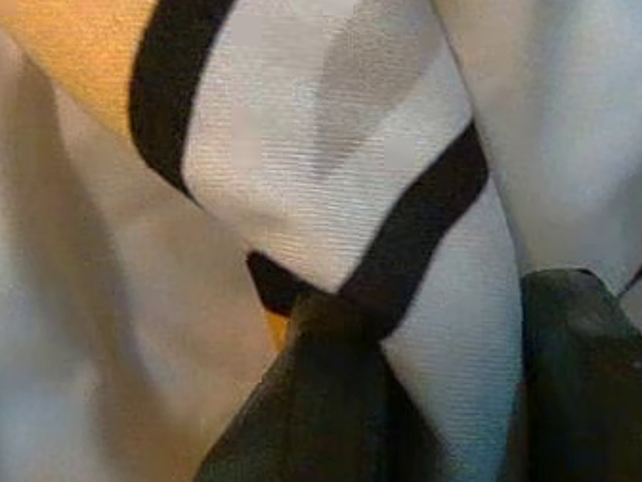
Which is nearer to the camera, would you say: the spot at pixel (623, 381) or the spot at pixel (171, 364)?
The spot at pixel (623, 381).
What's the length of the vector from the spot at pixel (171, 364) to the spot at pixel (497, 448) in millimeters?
54 millimetres.
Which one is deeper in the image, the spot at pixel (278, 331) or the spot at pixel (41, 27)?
The spot at pixel (278, 331).
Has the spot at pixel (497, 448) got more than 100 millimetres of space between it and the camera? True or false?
False.
